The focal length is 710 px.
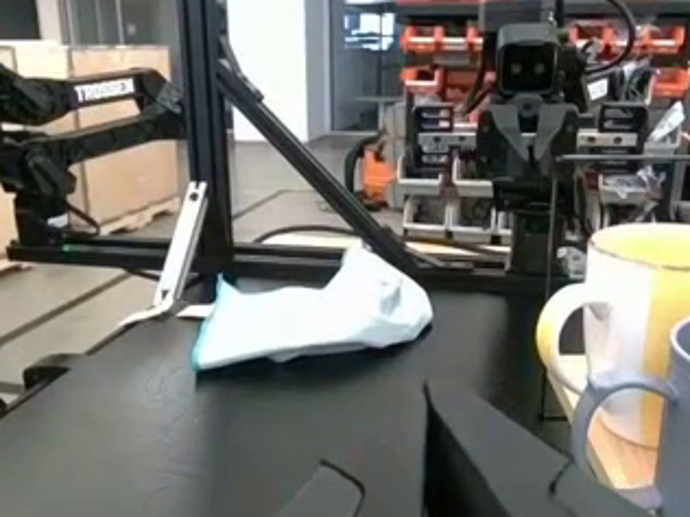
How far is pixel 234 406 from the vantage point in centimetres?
51.5

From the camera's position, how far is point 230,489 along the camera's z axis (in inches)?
16.42

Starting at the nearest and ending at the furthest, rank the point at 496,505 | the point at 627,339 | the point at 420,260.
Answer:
the point at 496,505 → the point at 627,339 → the point at 420,260

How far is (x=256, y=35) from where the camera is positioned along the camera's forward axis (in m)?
4.911

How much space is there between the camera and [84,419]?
495 mm

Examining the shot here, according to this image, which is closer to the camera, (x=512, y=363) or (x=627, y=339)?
(x=627, y=339)

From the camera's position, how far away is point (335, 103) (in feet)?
16.673

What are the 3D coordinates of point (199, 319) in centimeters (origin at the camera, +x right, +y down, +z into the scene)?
(-14.0, 6.0, 68.0)

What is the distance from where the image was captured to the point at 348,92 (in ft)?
16.489

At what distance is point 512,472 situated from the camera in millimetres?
71

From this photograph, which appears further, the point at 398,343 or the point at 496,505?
the point at 398,343

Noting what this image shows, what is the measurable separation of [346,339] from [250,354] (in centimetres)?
8.1

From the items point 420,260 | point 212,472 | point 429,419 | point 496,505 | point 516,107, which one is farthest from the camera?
point 420,260

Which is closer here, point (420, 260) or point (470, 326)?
point (470, 326)

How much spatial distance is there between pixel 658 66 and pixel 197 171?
5.865 ft

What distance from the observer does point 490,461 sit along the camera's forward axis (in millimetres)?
73

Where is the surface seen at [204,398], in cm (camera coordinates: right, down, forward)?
(-10.6, 10.6, 52.6)

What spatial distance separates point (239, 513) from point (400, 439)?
345mm

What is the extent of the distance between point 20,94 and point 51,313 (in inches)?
96.43

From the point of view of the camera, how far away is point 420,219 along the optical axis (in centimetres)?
239.6

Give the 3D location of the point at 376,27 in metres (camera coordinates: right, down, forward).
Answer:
(0.220, -1.590, 4.881)

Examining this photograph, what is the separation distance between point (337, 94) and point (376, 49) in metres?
0.419

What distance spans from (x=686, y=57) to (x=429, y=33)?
785 mm
